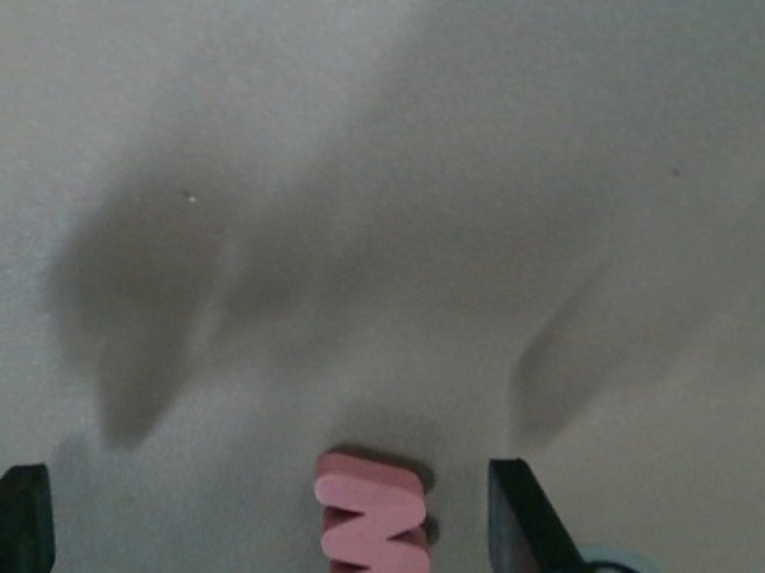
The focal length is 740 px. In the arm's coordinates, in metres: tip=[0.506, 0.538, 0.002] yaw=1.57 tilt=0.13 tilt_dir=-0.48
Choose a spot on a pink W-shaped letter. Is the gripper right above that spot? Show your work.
Pink W-shaped letter: pixel (372, 531)
Spot straight below the gripper: (273, 461)
Gap right in the picture ≈ 0.022 m
Gap up in the picture ≈ -0.012 m
Picture right, in the arm's axes = (cos(yaw), sin(yaw)) = (cos(1.57), sin(1.57)) = (0.001, 1.000)
Picture up, in the arm's axes = (-sin(yaw), cos(yaw)) = (-1.000, 0.001)
Move = gap right · picture right + gap up · picture up = 0.022 · (0.001, 1.000) + (-0.012) · (-1.000, 0.001) = (0.012, 0.022) m
New position = tip + move = (0.506, 0.538) + (0.012, 0.022) = (0.518, 0.560) m
Length of the move = √(0.012² + 0.022²) = 0.025 m
Lined up (within 0.02 m)? 0.025 ≥ 0.02, so no
